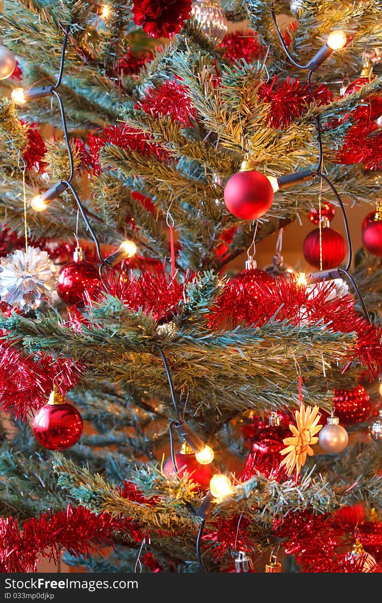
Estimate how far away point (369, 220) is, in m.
0.99
